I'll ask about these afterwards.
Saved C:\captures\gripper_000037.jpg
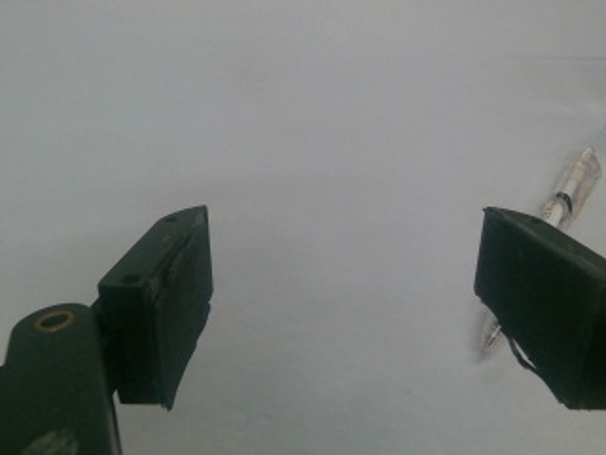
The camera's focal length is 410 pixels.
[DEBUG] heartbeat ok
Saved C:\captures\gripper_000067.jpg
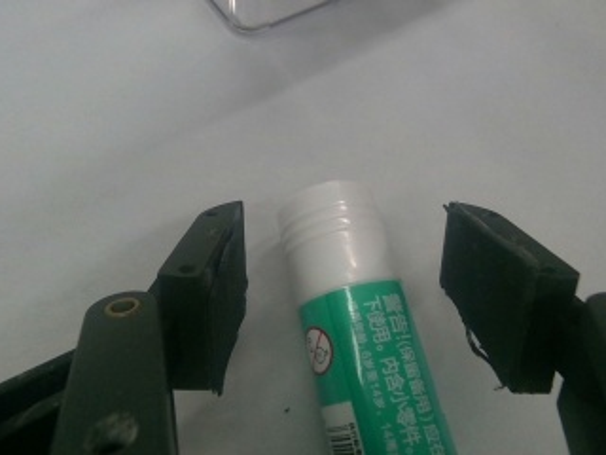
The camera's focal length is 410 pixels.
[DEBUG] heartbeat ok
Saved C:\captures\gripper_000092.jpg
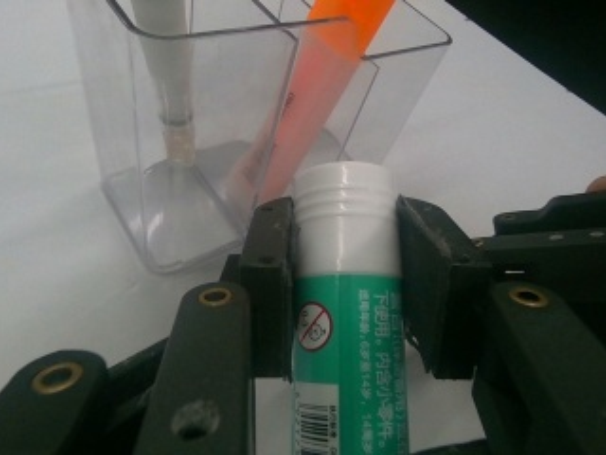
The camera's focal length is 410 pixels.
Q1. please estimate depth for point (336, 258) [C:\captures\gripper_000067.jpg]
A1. Depth: 9.2cm.

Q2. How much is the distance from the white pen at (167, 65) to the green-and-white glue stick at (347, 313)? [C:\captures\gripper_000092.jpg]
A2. Somewhere around 6.8cm.

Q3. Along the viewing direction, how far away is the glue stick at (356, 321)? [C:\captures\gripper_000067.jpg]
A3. About 8.6cm.

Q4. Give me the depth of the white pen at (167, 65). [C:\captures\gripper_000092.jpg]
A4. I'd estimate 9.3cm.

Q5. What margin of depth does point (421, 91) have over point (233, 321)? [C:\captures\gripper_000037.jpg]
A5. Around 10.1cm, I think.

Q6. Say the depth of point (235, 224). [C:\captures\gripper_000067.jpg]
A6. Approximately 8.5cm.

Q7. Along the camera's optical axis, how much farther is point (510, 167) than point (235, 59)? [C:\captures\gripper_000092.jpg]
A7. Around 17.1cm, I think.

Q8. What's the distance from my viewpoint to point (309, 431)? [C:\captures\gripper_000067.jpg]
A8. Approximately 9.7cm.

